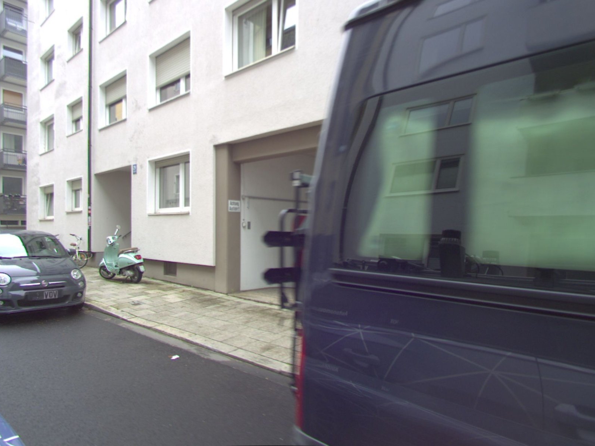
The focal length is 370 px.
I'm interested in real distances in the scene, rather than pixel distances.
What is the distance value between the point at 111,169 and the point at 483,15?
12.0 meters

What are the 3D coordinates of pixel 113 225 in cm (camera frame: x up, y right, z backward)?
(-7, -644, -1262)

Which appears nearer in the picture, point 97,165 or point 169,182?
point 169,182

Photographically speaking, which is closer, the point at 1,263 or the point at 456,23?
the point at 456,23

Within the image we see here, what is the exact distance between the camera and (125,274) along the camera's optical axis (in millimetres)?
8895

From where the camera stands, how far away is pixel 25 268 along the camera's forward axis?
19.1 ft

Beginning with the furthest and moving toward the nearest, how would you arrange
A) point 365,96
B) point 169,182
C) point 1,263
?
point 169,182
point 1,263
point 365,96

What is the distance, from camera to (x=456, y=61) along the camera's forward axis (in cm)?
112

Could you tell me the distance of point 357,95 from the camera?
157 centimetres

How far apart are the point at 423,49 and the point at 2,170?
27982 mm

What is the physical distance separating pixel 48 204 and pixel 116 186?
19.4 ft

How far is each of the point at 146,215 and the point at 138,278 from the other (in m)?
1.75

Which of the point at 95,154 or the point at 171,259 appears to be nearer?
the point at 171,259

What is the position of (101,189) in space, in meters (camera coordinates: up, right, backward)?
(1.11, -6.71, -12.29)

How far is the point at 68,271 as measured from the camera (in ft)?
20.7

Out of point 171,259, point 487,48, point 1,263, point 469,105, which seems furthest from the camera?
point 171,259

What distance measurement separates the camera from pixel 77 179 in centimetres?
1311

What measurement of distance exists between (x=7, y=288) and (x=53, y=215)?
1272 cm

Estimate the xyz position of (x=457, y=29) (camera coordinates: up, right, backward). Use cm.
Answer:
(57, 48, -115)

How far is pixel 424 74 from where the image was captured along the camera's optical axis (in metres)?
1.19

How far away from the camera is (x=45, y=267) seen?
6062 mm

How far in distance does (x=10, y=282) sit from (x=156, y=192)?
4721mm

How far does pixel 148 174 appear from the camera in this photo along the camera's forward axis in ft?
32.2
